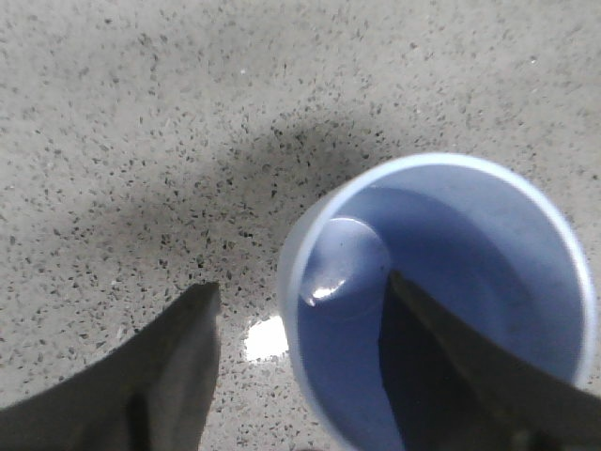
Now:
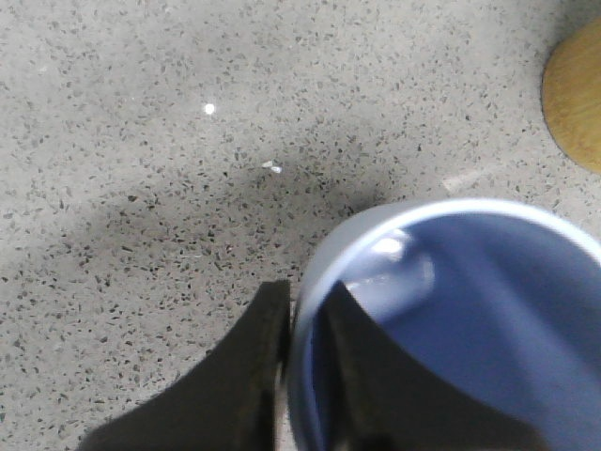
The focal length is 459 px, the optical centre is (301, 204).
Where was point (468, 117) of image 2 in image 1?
out of view
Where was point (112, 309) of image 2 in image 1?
[379, 134]
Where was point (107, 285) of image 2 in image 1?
[380, 112]
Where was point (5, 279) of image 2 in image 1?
[303, 82]
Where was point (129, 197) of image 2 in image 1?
[413, 44]
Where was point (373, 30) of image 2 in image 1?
out of view
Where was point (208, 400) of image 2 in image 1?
on the gripper
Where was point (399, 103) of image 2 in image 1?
out of view
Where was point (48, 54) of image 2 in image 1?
out of view
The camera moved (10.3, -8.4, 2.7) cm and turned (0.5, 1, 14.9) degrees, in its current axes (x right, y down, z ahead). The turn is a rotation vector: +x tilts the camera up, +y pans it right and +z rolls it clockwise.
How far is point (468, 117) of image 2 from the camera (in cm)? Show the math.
Match in image 1: out of view, so can't triangulate
Depth by eye ≈ 22.6 cm
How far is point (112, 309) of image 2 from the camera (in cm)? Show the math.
Match in image 1: (379, 134)
Lens distortion: small
With the camera's turn undone = (379, 134) rotated by (-0.5, -1, -14.9) degrees = (351, 122)
Parallax in x = 351 - 112 = 239 px
Pixels from centre = 351 - 301 = 50 px
Depth = (focal length · move right - pixels from centre · move ahead) / parallax = (459 · 10.3 - 50 · 2.7) / 239 = (4727.7 - 135) / 239 = 4592.7 / 239 = 19.2 cm
